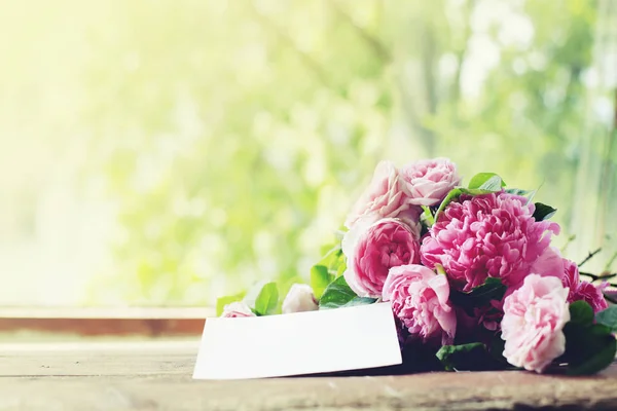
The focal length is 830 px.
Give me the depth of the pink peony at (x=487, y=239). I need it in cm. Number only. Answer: 65.2
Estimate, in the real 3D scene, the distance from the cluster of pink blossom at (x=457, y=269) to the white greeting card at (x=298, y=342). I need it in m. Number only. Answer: 0.144
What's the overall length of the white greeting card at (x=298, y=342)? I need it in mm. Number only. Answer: 161
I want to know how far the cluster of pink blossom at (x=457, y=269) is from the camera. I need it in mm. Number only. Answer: 658
